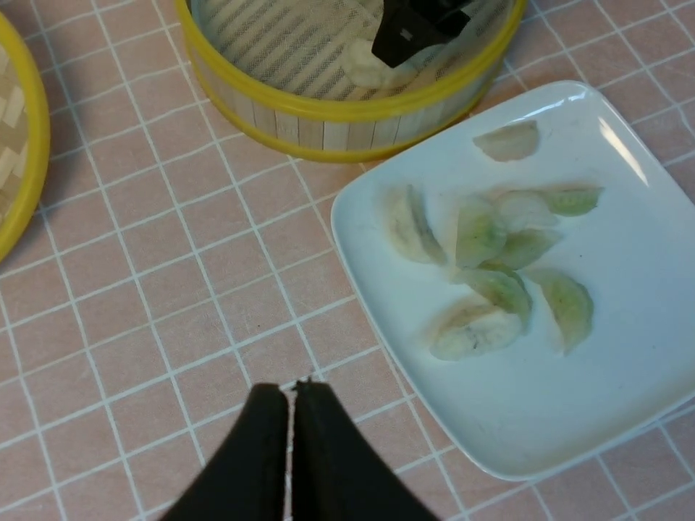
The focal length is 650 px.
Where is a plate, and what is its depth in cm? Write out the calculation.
Location: (643, 348)
Edges: (451, 129), (642, 427)
Span in pixels = sqrt((642 - 451)**2 + (427 - 129)**2) = 354 px
Actual span ~ 24.0 cm
Distance from the camera = focal length * actual span / span in pixels = 650 * 24.0 / 354 = 44.1 cm
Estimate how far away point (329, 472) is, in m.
0.086
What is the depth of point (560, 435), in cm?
42.9
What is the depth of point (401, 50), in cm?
41.9
